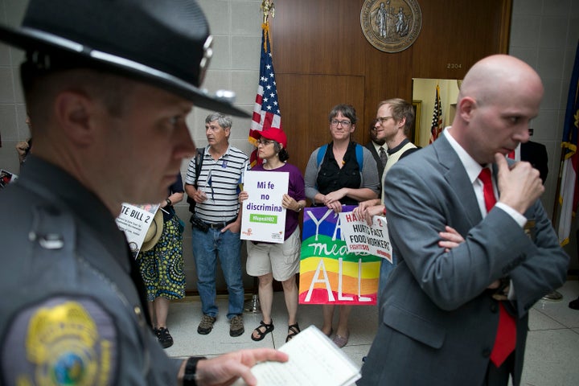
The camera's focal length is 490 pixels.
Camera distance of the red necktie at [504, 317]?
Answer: 52.5 inches
